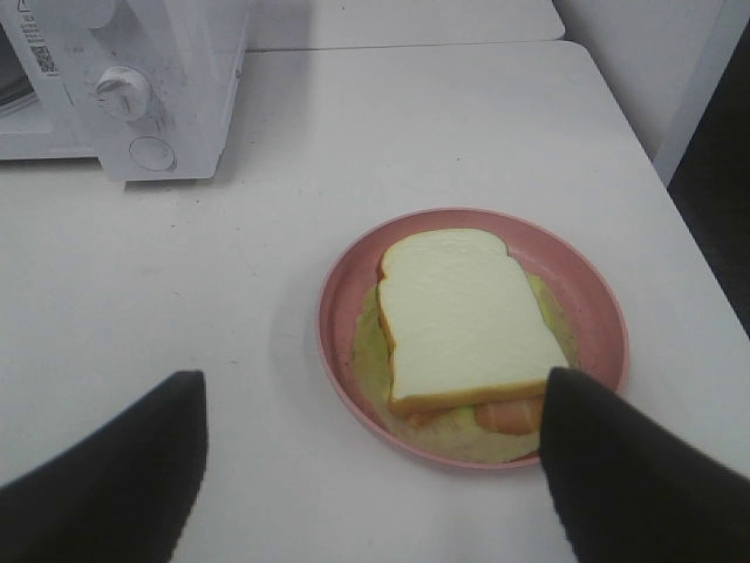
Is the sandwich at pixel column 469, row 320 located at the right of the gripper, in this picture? yes
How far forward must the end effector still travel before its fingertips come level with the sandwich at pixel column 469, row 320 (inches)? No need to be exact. 9
